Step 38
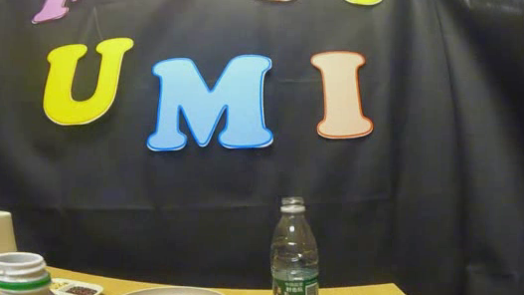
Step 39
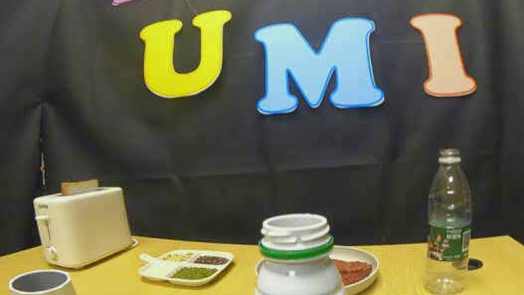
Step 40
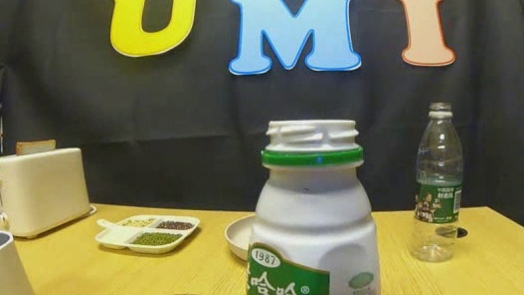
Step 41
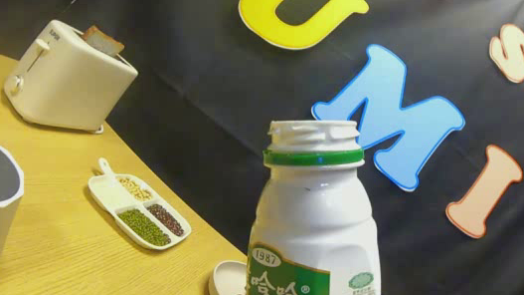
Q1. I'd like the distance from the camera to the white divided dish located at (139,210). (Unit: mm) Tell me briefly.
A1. The white divided dish located at (139,210) sits about 453mm away.

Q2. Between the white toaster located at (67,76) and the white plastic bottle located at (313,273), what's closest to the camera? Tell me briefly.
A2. Looks like the white plastic bottle.

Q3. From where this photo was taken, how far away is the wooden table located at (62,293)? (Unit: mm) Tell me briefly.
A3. About 223mm.

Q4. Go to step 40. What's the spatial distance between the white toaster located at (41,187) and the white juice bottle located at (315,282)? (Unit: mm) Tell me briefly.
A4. Looks like 625mm.

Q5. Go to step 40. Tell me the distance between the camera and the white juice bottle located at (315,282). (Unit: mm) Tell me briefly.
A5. 97mm, roughly.

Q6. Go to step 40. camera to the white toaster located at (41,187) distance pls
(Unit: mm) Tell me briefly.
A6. The depth is 527mm.

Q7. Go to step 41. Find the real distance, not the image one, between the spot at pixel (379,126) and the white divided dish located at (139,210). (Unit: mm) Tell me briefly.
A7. Around 588mm, point to point.

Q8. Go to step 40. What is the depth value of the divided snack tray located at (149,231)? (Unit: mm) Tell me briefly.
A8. It's 492mm away.

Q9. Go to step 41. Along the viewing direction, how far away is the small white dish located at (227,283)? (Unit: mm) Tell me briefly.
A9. Estimated at 416mm.

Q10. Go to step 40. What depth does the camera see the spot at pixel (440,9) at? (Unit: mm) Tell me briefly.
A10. Somewhere near 751mm.

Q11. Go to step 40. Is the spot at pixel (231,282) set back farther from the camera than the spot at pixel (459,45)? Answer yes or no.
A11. no

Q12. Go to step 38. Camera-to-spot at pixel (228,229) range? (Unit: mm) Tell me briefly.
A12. 829mm from the camera.

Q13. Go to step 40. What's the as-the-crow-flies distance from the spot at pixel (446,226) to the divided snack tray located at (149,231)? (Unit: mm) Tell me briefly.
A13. Roughly 442mm.

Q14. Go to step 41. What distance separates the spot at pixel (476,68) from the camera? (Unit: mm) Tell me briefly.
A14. It's 740mm away.

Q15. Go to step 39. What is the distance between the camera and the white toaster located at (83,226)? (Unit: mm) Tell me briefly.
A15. Around 597mm.

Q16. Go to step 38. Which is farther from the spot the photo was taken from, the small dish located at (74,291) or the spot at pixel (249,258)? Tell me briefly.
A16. Farther: the spot at pixel (249,258)

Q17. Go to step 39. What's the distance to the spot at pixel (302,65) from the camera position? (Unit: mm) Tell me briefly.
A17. The camera is 868mm from the spot at pixel (302,65).

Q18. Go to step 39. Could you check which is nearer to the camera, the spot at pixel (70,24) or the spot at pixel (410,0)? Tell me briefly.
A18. The spot at pixel (410,0) is closest.

